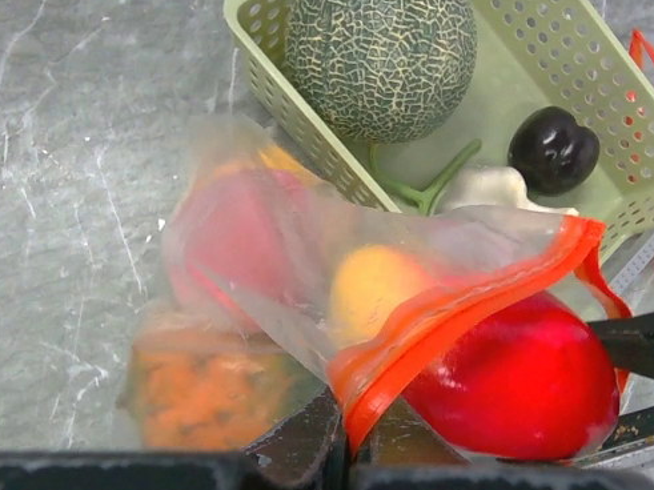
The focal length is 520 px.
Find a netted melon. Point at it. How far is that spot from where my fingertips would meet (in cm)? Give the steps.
Where the fingertips would meet: at (392, 366), depth ≈ 14.9 cm
Netted melon: at (381, 49), depth ≈ 27.8 cm
Ahead = object depth - fingertip depth = 27.8 - 14.9 = 12.9 cm
Right of the fingertips ≈ -0.5 cm
Down from the fingertips ≈ -15.3 cm
Straight-line distance = √(ahead² + right² + down²) = √(12.9² + (-0.5)² + (-15.3)²) = 20.0 cm
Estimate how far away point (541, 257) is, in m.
0.150
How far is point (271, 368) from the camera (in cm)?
27.0
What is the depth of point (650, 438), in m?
0.454
